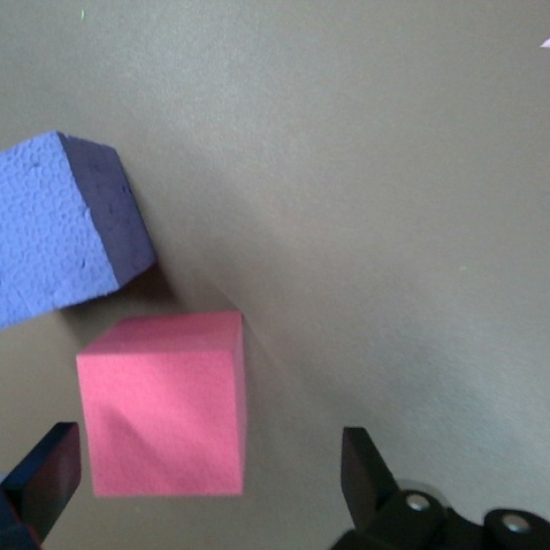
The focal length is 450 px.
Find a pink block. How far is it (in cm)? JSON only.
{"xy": [162, 388], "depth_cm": 16.6}
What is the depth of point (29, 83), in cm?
20.7
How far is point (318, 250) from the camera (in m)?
0.211
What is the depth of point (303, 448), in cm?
22.9
